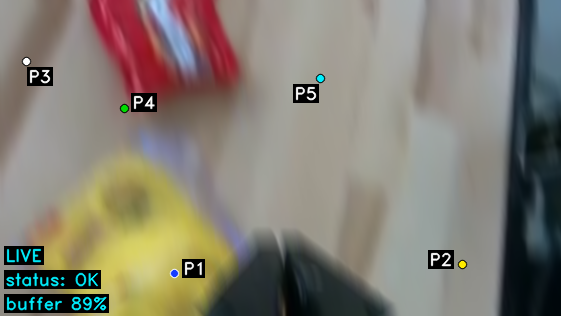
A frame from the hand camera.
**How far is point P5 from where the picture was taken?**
About 31.2 cm from the camera.

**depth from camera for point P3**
I'd estimate 22.9 cm.

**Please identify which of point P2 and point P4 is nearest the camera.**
I'd say point P4.

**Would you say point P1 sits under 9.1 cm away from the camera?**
No.

